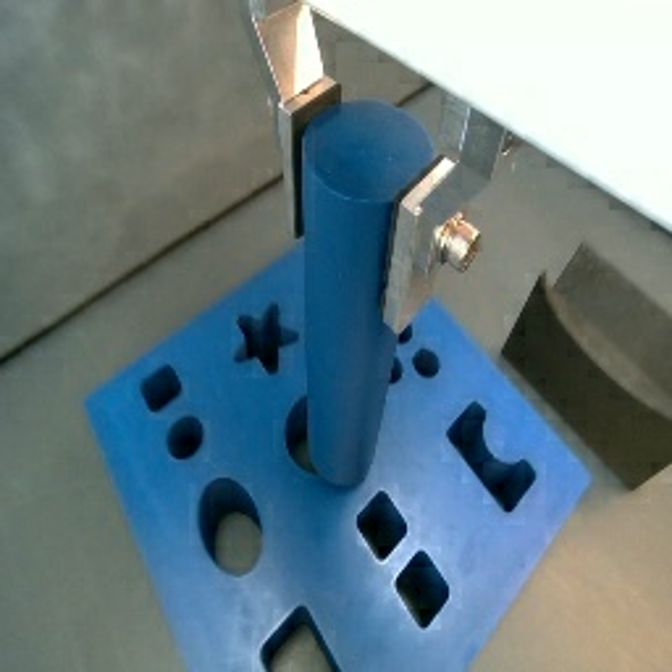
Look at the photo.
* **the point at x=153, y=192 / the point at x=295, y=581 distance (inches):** 11
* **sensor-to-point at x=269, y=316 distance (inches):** 12
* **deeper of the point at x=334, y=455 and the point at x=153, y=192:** point at x=153, y=192
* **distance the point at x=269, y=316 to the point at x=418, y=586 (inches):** 7
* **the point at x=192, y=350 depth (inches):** 11
